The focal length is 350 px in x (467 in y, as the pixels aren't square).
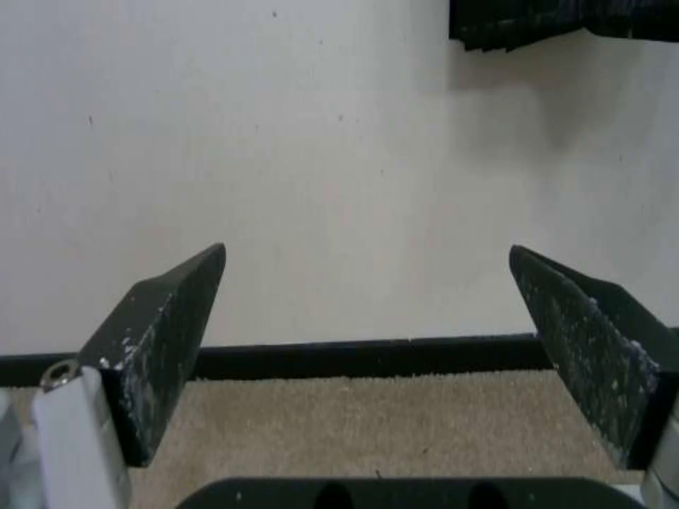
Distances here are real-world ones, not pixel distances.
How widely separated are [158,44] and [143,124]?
7.7cm

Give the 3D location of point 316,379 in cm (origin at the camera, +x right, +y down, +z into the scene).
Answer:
(-3.7, 15.7, 58.0)

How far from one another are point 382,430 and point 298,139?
33.2 centimetres

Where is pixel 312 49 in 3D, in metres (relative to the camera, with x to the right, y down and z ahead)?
(-0.029, -0.176, 0.395)

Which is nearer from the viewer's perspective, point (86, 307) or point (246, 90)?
point (246, 90)

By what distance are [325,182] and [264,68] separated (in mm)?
127

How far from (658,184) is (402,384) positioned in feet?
1.320

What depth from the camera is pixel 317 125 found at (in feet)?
1.406

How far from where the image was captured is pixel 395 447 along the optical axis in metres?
0.488

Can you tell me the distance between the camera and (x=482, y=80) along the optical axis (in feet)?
1.328

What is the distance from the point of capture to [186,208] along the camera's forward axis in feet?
1.554

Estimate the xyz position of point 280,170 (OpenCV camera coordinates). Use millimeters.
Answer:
(-75, -83, 451)

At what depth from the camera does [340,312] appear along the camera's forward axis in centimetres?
53.8

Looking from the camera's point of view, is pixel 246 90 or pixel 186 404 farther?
pixel 186 404

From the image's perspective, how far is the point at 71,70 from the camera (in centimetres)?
41.0

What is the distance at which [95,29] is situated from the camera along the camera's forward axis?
15.45 inches

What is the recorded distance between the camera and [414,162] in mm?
444

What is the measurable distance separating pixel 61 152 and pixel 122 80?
124mm

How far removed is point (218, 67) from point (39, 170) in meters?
0.278

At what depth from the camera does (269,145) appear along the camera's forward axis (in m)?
0.439
